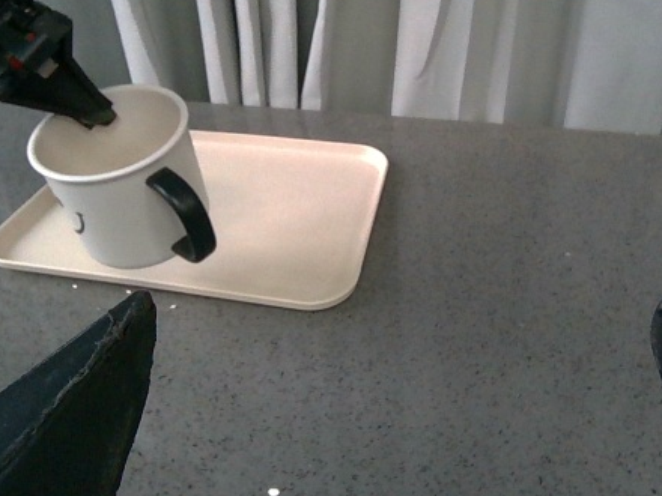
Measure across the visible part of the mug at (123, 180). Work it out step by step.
Actual span ≈ 9.5 cm
Edges: (56, 196), (197, 164)
Span in the image = sqrt((197 - 56)^2 + (196 - 164)^2) = 145 px
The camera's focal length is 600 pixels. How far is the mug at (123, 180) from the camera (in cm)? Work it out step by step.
Distance from the camera = focal length * actual span / span in the image = 600 * 9.5 / 145 = 39.3 cm
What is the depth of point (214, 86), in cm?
71.7
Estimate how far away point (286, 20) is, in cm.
64.8
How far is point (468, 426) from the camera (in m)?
0.352
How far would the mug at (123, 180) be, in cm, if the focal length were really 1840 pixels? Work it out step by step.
Distance from the camera = focal length * actual span / span in the image = 1840 * 9.5 / 145 = 120.6 cm
